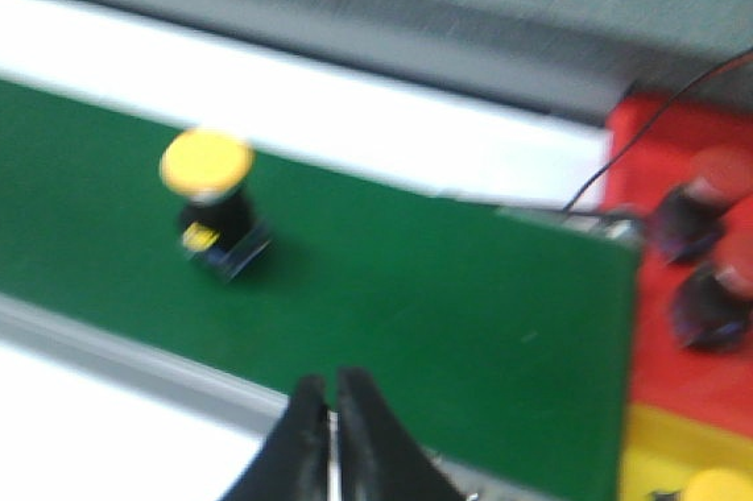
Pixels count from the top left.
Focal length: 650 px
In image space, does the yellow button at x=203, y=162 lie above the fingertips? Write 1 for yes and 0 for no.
1

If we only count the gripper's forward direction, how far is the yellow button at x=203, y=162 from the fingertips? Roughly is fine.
approximately 0.18 m

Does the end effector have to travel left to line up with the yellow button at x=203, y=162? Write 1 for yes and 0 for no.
1

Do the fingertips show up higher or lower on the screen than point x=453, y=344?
lower

